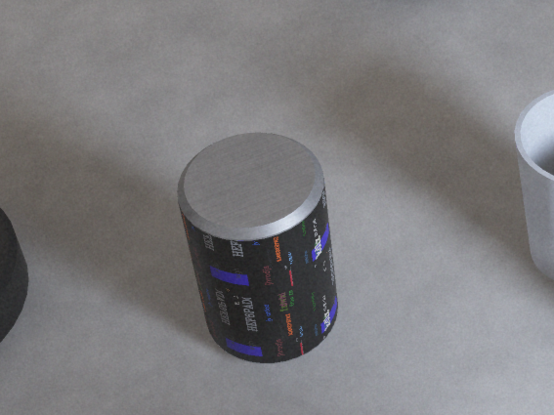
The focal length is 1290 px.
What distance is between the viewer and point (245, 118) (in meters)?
0.837

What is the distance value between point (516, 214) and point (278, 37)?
22.6cm

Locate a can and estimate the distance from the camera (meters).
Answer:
(260, 246), 0.627 meters

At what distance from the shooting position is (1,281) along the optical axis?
718mm

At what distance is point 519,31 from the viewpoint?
86.7cm

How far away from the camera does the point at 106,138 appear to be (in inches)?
33.00

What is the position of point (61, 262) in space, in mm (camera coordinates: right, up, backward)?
(-128, -32, -769)

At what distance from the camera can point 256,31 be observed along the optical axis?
2.939ft

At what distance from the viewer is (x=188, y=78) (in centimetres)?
87.0

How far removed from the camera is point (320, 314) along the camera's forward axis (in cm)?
68.8

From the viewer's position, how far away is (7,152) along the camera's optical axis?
0.838m

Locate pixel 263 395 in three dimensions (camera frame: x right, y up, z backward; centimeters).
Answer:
(-0.7, -10.0, -68.9)
